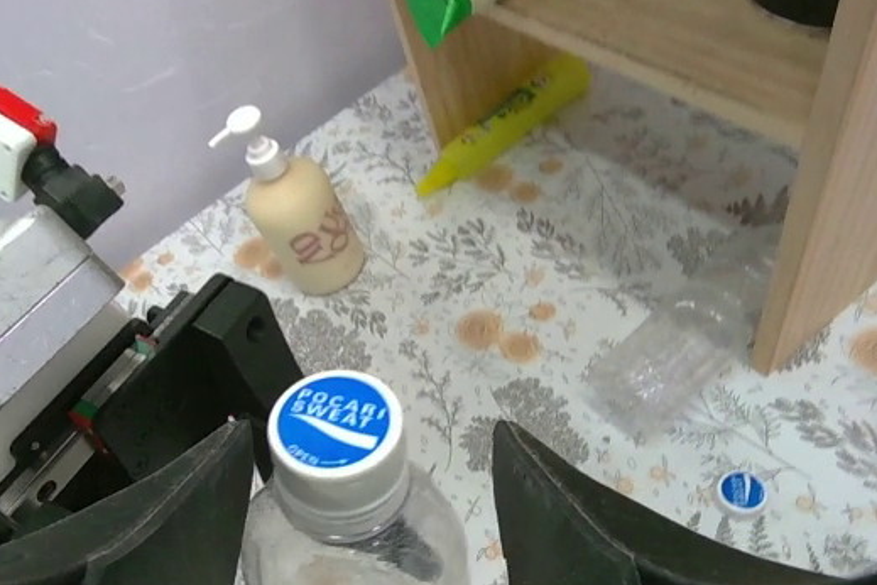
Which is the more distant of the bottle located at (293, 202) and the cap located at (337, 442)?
The bottle, I'd say.

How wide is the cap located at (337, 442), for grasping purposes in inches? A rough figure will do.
Around 1 inch, I'd say.

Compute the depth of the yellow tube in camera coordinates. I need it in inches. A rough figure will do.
The camera is 26 inches from the yellow tube.

